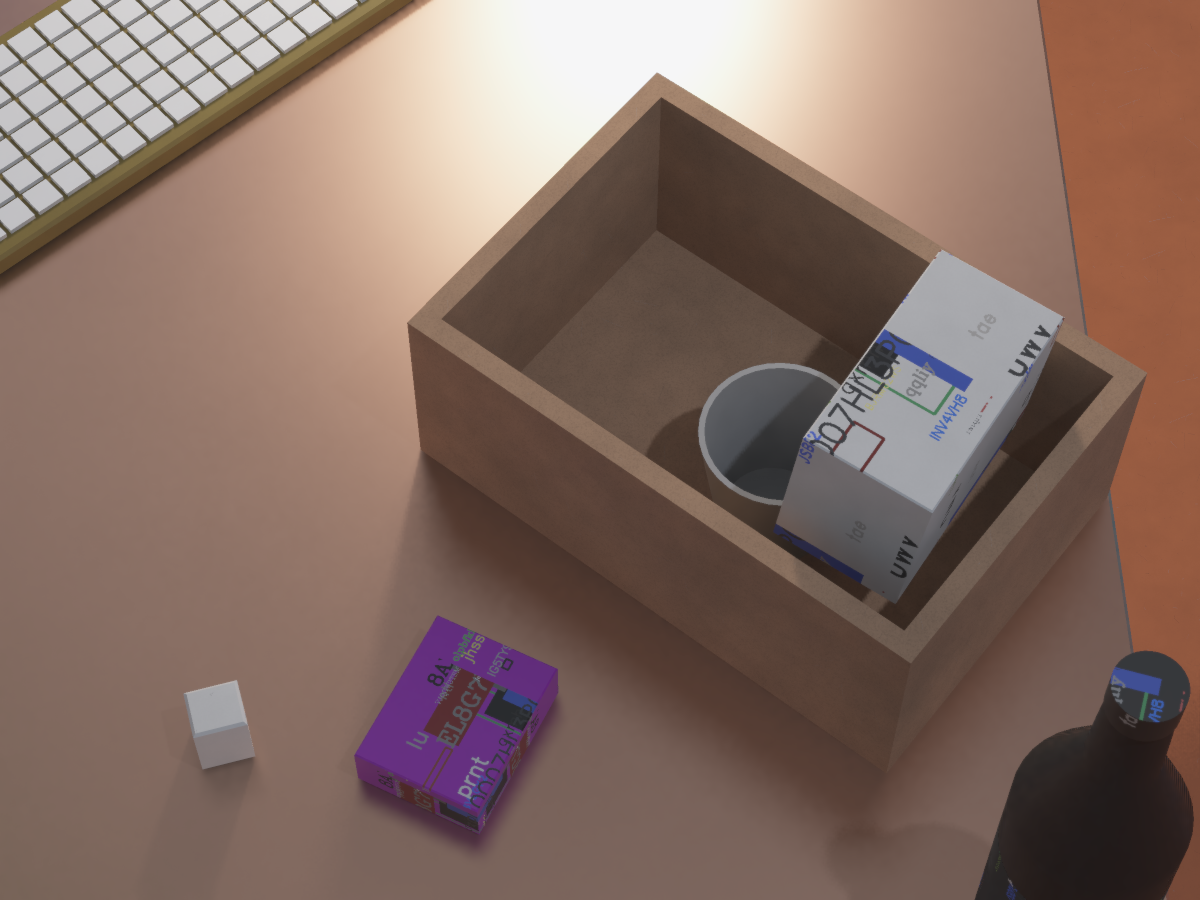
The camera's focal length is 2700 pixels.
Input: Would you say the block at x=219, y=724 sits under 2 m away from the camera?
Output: yes
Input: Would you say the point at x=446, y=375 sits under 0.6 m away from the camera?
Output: no
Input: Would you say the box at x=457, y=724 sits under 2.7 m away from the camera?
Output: yes
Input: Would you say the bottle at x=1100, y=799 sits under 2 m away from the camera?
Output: yes
